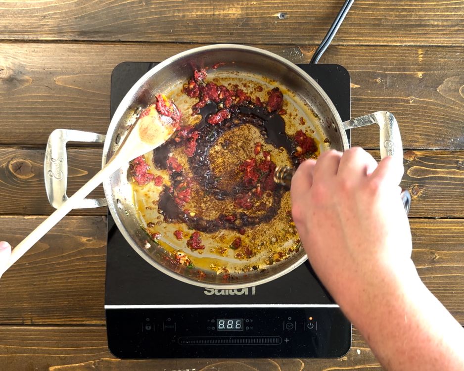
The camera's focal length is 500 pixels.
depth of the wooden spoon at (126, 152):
55.2 cm
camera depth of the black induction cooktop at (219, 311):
59.5 cm
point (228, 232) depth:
61.4 cm
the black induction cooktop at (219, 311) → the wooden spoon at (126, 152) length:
21.7 cm
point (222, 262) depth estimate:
61.3 cm
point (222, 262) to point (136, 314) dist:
11.9 cm
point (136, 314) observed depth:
59.3 cm
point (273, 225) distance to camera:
61.1 cm
